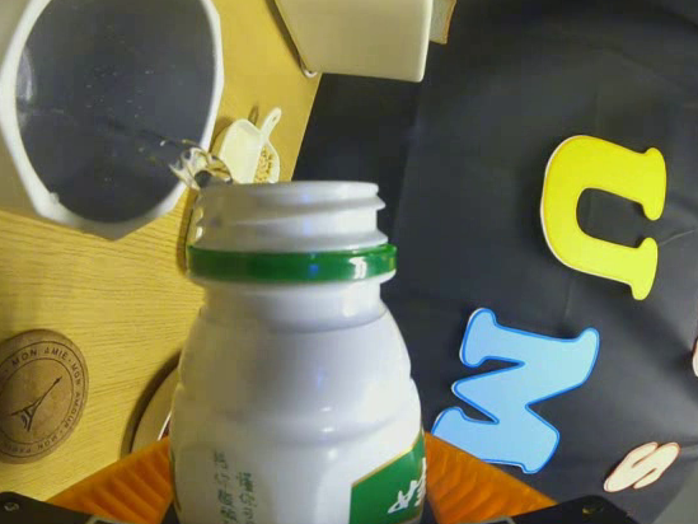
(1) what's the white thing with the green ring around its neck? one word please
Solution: bottle
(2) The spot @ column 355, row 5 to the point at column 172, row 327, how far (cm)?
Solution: 40.2 cm
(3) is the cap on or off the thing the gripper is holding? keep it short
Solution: off, the top is open
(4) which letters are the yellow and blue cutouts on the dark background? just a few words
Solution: a yellow u and a blue m
